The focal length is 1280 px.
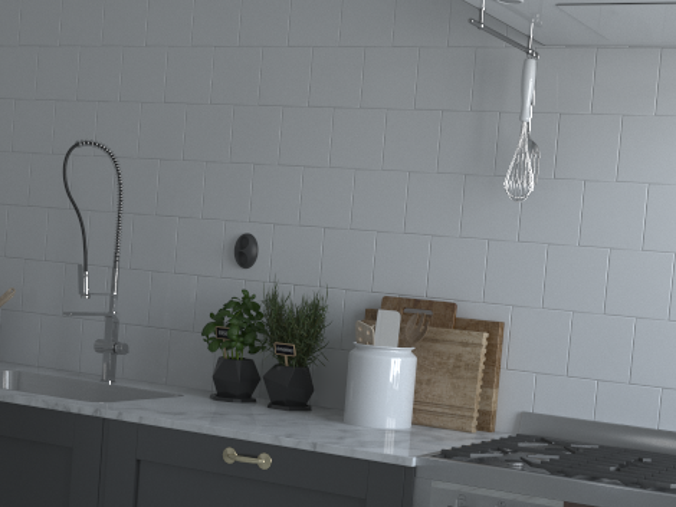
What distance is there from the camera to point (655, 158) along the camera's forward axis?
3.12 metres

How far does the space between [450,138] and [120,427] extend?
1.14 metres

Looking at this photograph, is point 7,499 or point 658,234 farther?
point 7,499

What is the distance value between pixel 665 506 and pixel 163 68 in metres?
2.12

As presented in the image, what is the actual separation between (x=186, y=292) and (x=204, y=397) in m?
0.37

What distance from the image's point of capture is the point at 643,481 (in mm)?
2559

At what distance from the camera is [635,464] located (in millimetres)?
3060

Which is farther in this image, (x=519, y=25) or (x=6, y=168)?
(x=6, y=168)

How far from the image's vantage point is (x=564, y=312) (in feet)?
10.6

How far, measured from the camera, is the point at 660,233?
3102mm

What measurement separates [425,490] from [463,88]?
117 centimetres

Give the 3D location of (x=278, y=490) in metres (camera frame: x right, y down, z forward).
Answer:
(-0.14, 0.54, 2.91)

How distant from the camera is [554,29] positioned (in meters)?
3.06

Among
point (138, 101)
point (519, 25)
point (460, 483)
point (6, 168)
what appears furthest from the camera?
point (6, 168)

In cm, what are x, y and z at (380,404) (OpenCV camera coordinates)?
(11, 38, 318)

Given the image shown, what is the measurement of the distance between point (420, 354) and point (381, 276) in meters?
0.27

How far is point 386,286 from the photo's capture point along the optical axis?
3.48 meters

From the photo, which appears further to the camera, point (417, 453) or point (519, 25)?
point (519, 25)

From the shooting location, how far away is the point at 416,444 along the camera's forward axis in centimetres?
294

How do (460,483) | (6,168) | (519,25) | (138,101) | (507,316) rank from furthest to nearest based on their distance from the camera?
(6,168)
(138,101)
(507,316)
(519,25)
(460,483)

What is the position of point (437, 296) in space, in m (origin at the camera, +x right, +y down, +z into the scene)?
(0.27, 0.12, 3.40)

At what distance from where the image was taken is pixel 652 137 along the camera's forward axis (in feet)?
10.3

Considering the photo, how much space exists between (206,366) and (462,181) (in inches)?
38.0
